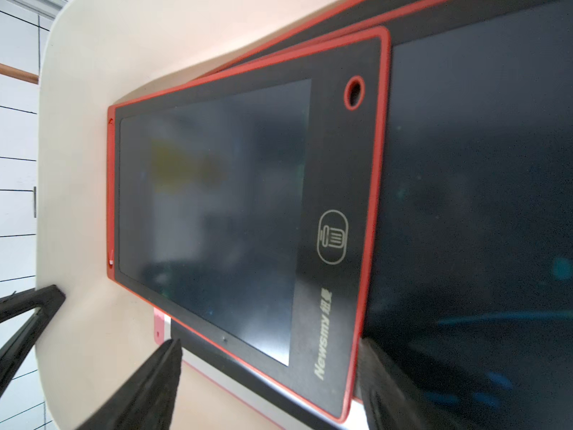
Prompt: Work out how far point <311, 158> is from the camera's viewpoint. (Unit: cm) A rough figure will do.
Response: Depth: 10 centimetres.

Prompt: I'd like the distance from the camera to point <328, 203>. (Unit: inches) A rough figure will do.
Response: It's roughly 4 inches from the lens.

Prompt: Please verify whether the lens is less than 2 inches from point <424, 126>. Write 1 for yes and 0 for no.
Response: 0

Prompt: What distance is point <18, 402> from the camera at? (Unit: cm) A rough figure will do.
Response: 47 centimetres or so.

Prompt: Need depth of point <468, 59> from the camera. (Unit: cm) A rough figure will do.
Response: It's about 8 centimetres away.

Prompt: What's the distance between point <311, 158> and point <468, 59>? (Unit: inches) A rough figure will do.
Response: Best guess: 2 inches.

